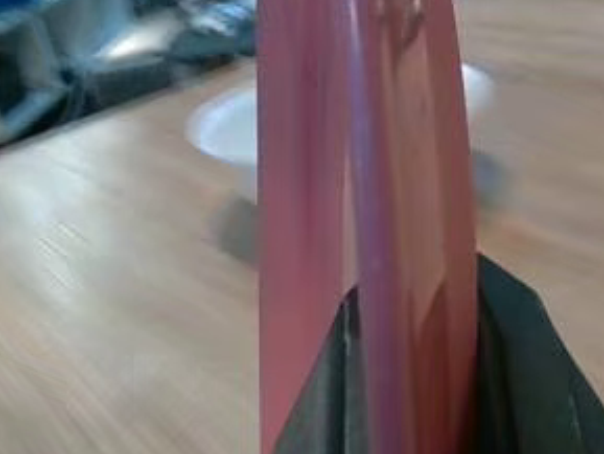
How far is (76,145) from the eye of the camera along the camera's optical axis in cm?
63.6

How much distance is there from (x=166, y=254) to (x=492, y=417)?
0.356 metres

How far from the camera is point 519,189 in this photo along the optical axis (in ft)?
1.297

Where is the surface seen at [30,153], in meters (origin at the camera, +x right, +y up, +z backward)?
(-0.201, 0.055, -0.642)

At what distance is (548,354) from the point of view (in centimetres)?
8.1

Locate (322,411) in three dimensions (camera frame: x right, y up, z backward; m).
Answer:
(0.002, -0.016, -0.078)

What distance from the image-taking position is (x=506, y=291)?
0.092m

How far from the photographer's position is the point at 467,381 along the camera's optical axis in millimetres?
79

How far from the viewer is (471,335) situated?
8.2cm

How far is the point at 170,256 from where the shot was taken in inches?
16.49

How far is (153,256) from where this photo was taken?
0.423 metres

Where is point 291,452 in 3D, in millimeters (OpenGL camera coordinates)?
(-1, -20, -77)

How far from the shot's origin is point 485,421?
0.252ft
